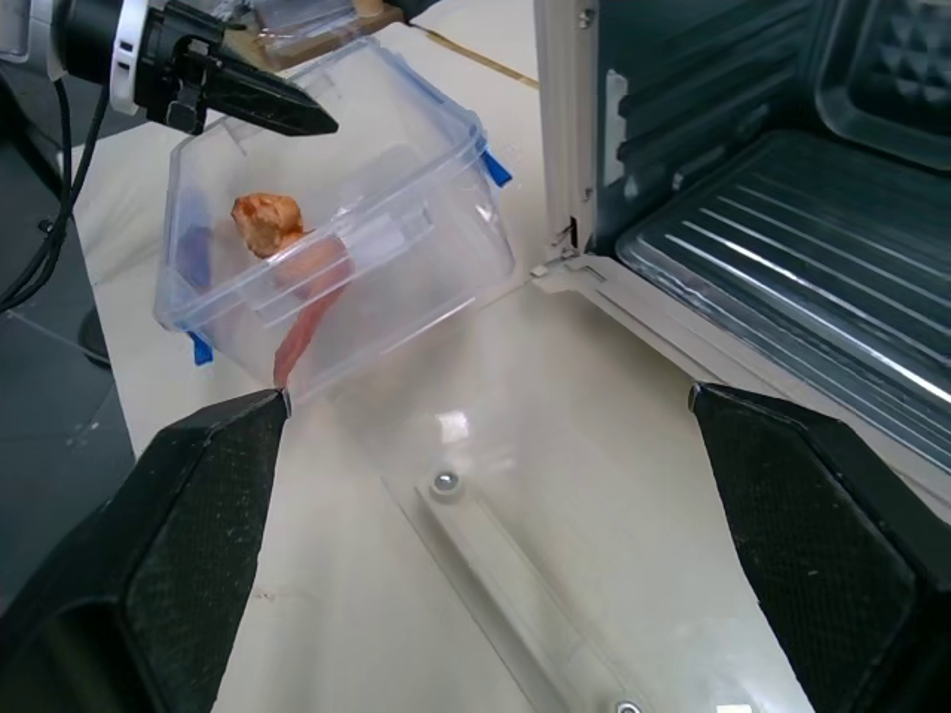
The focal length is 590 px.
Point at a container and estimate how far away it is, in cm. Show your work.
Position in the image: (394, 189)
Endpoints: (161, 322), (480, 129)
Span in pixels = sqrt((480 - 161)**2 + (322 - 129)**2) = 373 px
True span ~ 15.8 cm
Distance = focal length * true span / span in pixels = 590 * 15.8 / 373 = 25.0 cm
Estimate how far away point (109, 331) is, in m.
0.370
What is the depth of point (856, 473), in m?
0.065
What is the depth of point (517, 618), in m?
0.219
